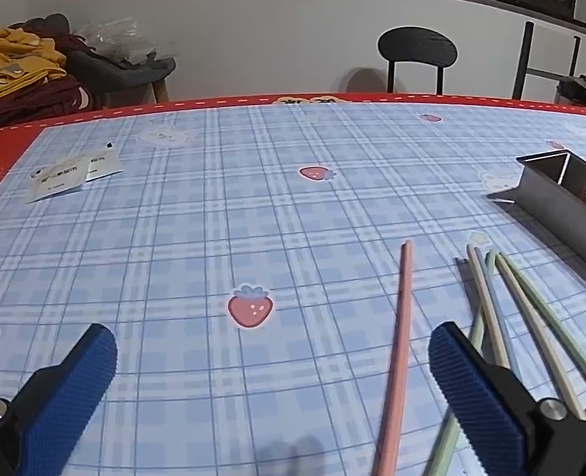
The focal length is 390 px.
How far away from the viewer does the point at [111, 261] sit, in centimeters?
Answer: 23.6
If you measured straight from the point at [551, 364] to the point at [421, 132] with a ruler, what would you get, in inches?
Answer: 12.2
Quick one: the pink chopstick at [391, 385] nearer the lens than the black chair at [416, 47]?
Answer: yes
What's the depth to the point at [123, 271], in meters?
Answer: 0.228
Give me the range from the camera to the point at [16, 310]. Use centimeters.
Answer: 19.4
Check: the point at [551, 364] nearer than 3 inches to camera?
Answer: no
